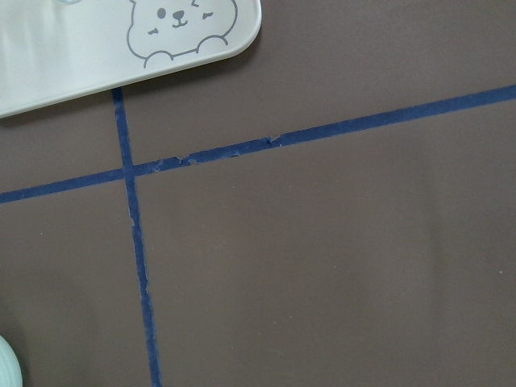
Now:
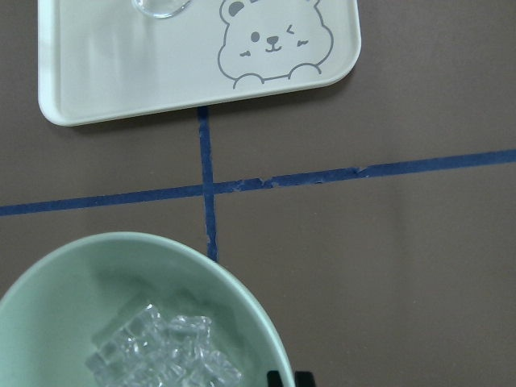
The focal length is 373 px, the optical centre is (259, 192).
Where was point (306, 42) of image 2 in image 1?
[211, 14]
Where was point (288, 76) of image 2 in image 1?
[196, 51]
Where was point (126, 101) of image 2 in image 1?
[41, 90]
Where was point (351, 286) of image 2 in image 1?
[272, 256]
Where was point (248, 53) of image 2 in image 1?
[156, 30]
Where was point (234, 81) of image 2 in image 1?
[144, 60]
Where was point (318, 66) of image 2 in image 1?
[224, 37]
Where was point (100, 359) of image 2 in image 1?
out of view
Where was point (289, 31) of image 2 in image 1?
[193, 4]
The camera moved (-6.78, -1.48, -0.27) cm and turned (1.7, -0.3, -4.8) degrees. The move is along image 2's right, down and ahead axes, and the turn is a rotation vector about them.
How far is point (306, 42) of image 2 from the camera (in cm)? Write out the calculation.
Match in image 1: (211, 14)
Lens distortion: small
Corrected for the turn = (211, 14) rotated by (-1.7, 0.3, 4.8) degrees = (228, 24)
Shift in x = 228 − 306 = -78 px
Pixels from centre = 228 − 259 = -31 px
Depth = (focal length × move right − pixels from centre × move ahead) ÷ shift = (373 × (-6.78) − (-31) × (-0.27)) ÷ (-78) = (-2528.94 − 8.37) ÷ (-78) = -2537.31 ÷ (-78) = 32.5 cm
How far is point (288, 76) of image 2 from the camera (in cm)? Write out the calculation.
Match in image 1: (196, 51)
Lens distortion: small
Corrected for the turn = (196, 51) rotated by (-1.7, 0.3, 4.8) degrees = (210, 59)
Shift in x = 210 − 288 = -78 px
Pixels from centre = 210 − 259 = -49 px
Depth = (focal length × move right − pixels from centre × move ahead) ÷ shift = (373 × (-6.78) − (-49) × (-0.27)) ÷ (-78) = (-2528.94 − 13.23) ÷ (-78) = -2542.17 ÷ (-78) = 32.6 cm
